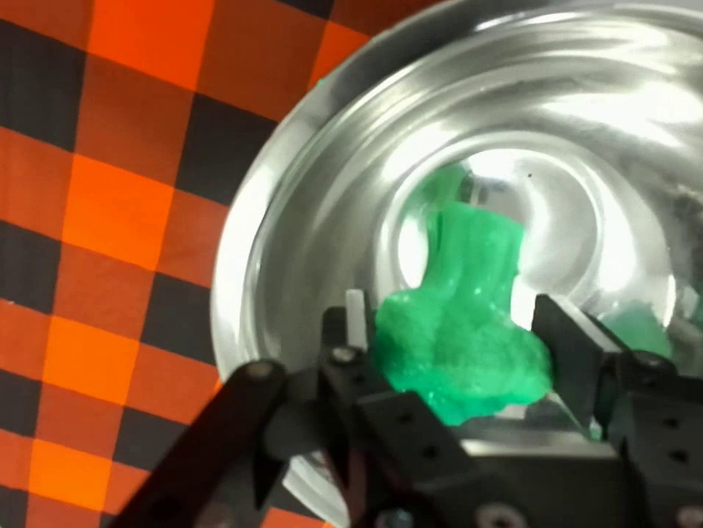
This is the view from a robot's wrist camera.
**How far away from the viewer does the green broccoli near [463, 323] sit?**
Somewhere near 14.2 centimeters.

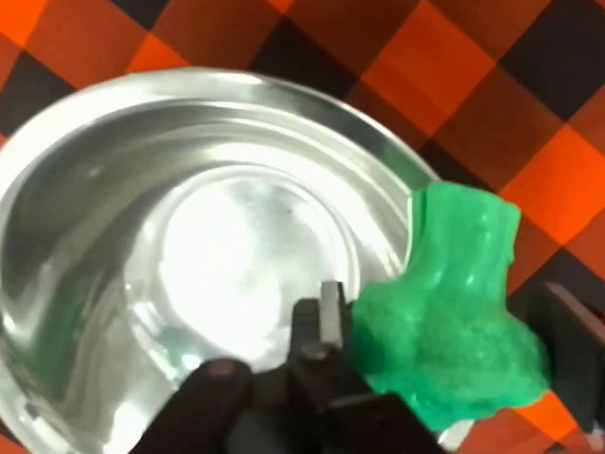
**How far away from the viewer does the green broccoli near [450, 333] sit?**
Somewhere near 13.5 centimeters.

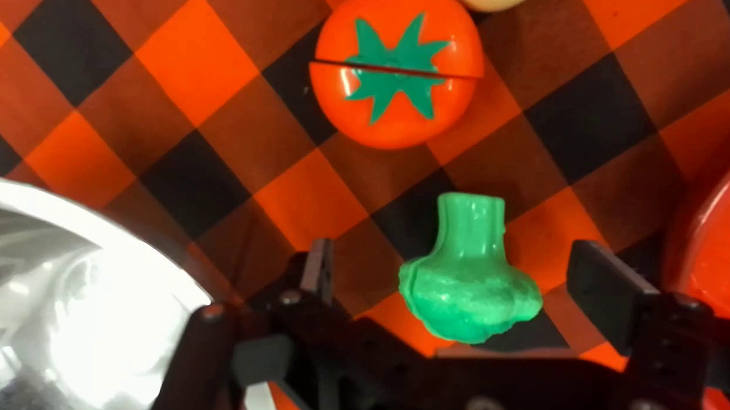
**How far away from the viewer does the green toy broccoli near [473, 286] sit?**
Somewhere near 15.6 centimeters.

